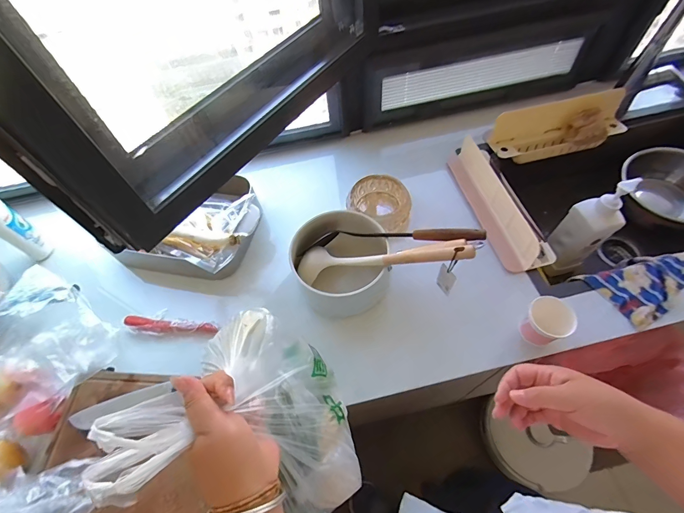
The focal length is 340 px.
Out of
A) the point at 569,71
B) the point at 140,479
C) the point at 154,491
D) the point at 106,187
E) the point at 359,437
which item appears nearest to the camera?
the point at 140,479

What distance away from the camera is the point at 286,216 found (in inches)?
47.82

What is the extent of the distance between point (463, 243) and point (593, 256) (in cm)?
59.8

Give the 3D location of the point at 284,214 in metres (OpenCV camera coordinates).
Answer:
(-0.204, -0.149, 1.211)

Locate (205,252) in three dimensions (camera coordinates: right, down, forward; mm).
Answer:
(-270, -9, 671)

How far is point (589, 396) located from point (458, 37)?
110.6 centimetres

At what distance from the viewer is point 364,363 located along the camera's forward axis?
0.652 meters

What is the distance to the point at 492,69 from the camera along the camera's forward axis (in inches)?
35.77

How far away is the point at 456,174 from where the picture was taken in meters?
0.896

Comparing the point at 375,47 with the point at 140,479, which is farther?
the point at 375,47

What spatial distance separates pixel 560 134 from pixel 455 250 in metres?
0.621

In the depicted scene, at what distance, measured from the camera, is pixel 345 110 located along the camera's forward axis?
0.878m

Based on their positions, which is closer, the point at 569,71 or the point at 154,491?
the point at 154,491

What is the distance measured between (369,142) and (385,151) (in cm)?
6.8

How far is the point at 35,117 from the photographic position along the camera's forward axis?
31.3 cm

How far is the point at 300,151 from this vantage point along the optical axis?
1.007 metres

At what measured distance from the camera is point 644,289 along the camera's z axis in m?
0.657

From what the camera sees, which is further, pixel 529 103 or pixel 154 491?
pixel 529 103

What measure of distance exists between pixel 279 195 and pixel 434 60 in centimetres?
70.7

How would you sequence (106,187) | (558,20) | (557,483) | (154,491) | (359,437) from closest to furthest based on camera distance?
(106,187) < (154,491) < (558,20) < (557,483) < (359,437)

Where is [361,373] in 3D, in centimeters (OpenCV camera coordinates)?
(3.8, 22.2, 64.5)

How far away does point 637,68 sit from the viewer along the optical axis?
88.7 centimetres

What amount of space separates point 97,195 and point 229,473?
0.331 metres
